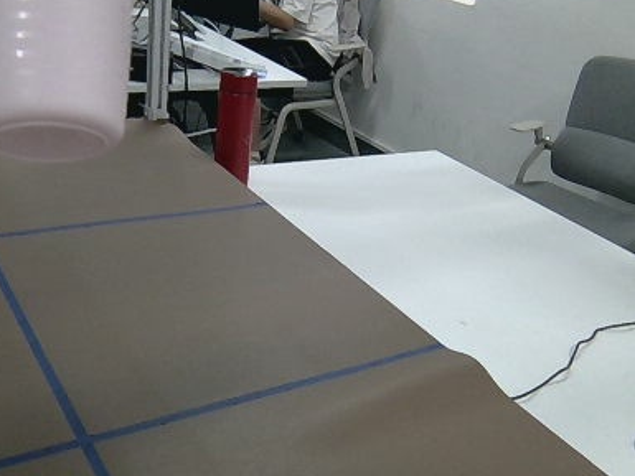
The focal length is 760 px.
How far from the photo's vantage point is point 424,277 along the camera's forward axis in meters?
1.213

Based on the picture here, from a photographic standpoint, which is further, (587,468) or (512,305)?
(512,305)

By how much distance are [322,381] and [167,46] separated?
0.804 m

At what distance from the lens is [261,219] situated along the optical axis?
1074 millimetres

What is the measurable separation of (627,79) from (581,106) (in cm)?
16.7

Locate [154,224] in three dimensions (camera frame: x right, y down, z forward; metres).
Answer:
(-0.217, -0.017, 1.012)

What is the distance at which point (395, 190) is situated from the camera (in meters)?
1.546

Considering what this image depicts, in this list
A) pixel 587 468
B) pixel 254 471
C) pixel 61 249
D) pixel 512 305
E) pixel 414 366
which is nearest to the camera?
pixel 254 471

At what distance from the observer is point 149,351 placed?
2.459 feet

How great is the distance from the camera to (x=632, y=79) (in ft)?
8.387

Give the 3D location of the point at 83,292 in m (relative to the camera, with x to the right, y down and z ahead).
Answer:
(-0.259, 0.060, 0.837)

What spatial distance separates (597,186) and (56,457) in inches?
90.88

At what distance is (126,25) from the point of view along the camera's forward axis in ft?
1.230

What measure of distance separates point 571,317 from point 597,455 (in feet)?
1.073

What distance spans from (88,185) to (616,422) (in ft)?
2.553

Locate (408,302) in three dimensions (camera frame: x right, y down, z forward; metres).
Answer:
(0.134, 0.096, 1.127)

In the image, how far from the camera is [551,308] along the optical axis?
1.171m

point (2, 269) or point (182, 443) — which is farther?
point (2, 269)

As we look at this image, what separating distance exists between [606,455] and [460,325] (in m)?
0.284

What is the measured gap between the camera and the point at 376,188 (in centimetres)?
154.2

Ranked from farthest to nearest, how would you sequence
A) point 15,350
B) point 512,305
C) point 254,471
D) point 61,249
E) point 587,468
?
point 512,305, point 61,249, point 15,350, point 587,468, point 254,471

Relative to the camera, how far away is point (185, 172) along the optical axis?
1197 millimetres

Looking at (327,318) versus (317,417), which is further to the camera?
(327,318)
